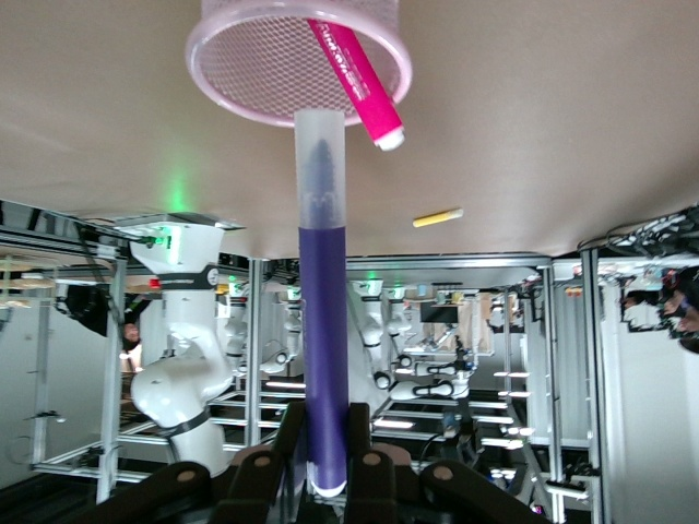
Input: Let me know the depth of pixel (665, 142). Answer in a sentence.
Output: The camera is separated from pixel (665, 142) by 48.9 centimeters.
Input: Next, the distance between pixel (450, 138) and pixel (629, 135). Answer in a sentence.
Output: The Euclidean distance from pixel (450, 138) to pixel (629, 135) measures 19.8 centimeters.
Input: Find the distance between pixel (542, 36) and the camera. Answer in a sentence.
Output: Pixel (542, 36) lies at roughly 29.4 centimeters from the camera.
